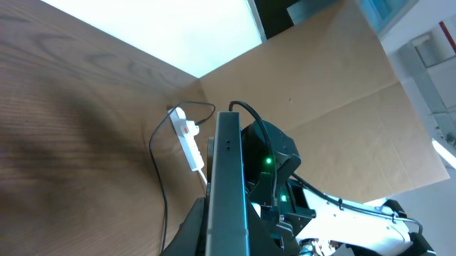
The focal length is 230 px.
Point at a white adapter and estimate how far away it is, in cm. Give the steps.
Location: (186, 128)
Opposite edges: (178, 107), (202, 167)
Span in pixels = sqrt((202 - 178)^2 + (167 - 107)^2) = 65 px
Actual span: about 20.5 cm
Depth = focal length * actual span / span in pixels = 230 * 20.5 / 65 = 72.5 cm
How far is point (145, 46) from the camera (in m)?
0.729
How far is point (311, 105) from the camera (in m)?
0.991
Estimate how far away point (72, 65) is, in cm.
44.0
